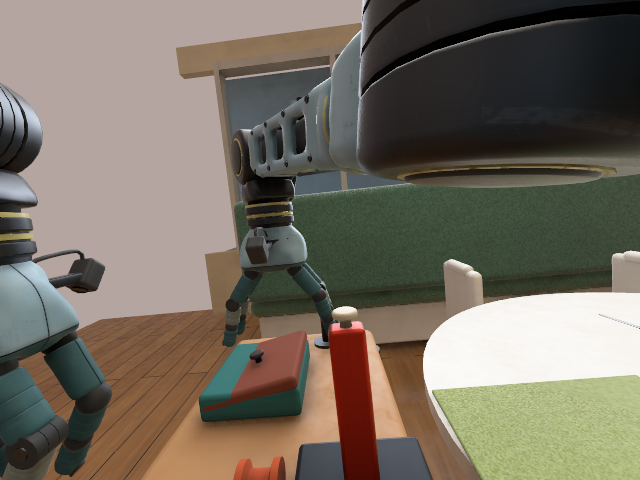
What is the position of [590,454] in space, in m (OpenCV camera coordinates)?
(0.402, 0.319, 0.430)

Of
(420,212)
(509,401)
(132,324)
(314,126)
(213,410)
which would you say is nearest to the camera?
(314,126)

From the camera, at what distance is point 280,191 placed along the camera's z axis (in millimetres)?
350

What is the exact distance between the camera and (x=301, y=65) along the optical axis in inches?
129.88

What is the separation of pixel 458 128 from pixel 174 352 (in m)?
3.187

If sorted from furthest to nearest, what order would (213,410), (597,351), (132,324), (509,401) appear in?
(132,324) → (597,351) → (509,401) → (213,410)

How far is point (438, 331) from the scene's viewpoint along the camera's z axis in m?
0.909

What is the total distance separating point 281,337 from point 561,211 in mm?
2243

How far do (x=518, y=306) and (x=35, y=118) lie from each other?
1.283 meters

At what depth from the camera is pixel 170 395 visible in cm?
201.6

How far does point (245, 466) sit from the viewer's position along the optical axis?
351mm

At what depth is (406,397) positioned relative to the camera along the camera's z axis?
173.6cm

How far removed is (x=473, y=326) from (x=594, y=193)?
1854 mm

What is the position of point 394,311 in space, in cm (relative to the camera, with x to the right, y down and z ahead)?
(58.4, 56.1, 226.6)

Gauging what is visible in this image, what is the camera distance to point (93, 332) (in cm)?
353.5

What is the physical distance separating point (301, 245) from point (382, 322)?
209.0 cm

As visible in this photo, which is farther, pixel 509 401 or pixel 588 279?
pixel 588 279

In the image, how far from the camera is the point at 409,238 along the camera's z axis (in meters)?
2.061

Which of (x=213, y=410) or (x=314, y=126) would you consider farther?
(x=213, y=410)

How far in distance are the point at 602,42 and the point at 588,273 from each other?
9.408 feet

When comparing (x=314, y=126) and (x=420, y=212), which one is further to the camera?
(x=420, y=212)

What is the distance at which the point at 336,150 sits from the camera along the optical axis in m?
0.162

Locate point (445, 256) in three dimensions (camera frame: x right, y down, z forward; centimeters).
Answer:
(89.6, 11.8, 206.3)
